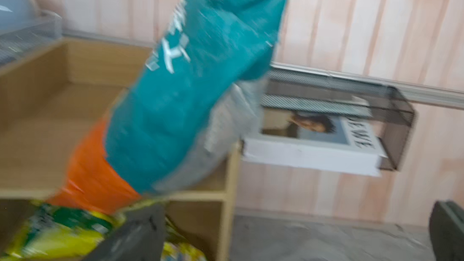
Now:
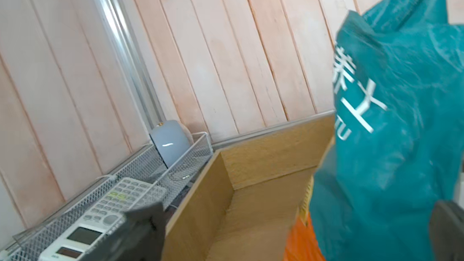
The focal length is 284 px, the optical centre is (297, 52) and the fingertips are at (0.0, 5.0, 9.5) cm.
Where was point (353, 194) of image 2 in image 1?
[136, 109]
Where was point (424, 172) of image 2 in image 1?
[184, 111]
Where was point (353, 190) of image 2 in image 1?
[138, 106]
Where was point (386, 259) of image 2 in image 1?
[144, 159]
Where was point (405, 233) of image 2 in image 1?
[158, 146]
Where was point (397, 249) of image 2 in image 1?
[150, 155]
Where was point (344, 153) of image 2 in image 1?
[147, 80]
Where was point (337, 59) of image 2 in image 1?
[178, 8]
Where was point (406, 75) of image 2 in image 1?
[204, 43]
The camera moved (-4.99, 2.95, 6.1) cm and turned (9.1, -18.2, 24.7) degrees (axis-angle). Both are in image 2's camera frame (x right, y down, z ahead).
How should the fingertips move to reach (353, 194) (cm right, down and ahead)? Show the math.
Same point in image 1: (136, 109)
Lens distortion: small
With the camera's turn undone = (136, 109) rotated by (-9.1, 18.2, -24.7) degrees = (276, 190)
Parallax in x = 276 - 353 = -77 px
Pixels from centre = 276 - 297 = -21 px
Depth = (focal length * move right - pixels from centre * move ahead) / parallax = (284 * (-4.99) - (-21) * 6.1) / (-77) = (-1417.16 - (-128.1)) / (-77) = -1289.06 / (-77) = 16.7 cm
Right of the camera: about 3.3 cm
Down from the camera: about 7.9 cm
Offset = (right, down, depth) - fingertips = (3.3, 7.9, 16.7) - (0.0, 5.0, 9.5) = (3.3, 2.9, 7.2) cm
Between the fingers? no
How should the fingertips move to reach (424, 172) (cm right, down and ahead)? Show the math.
Same point in image 1: (184, 111)
Lens distortion: small
With the camera's turn undone = (184, 111) rotated by (-9.1, 18.2, -24.7) degrees = (318, 178)
Parallax in x = 318 - 424 = -106 px
Pixels from centre = 318 - 297 = 21 px
Depth = (focal length * move right - pixels from centre * move ahead) / parallax = (284 * (-4.99) - 21 * 6.1) / (-106) = (-1417.16 - 128.1) / (-106) = -1545.26 / (-106) = 14.6 cm
Right of the camera: about 6.6 cm
Down from the camera: about 5.8 cm
Offset = (right, down, depth) - fingertips = (6.6, 5.8, 14.6) - (0.0, 5.0, 9.5) = (6.6, 0.8, 5.1) cm
Between the fingers? no
